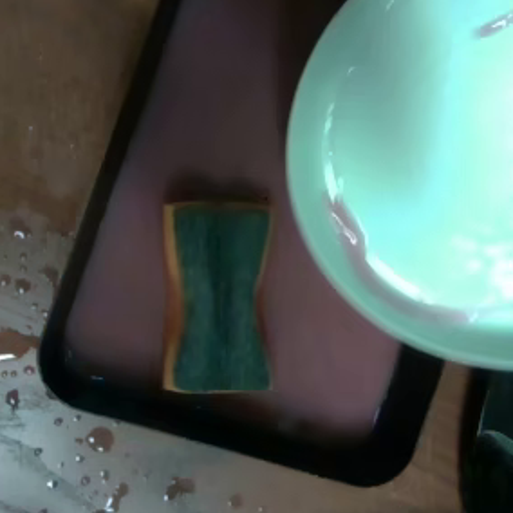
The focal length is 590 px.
- For my lab report, what is the width of the green sponge? In cm, please.
- 4.2 centimeters
- real length of the green sponge? In cm, please.
- 8.9 centimeters
- Depth of the green sponge from the viewer? In cm, please.
- 27.8 centimeters
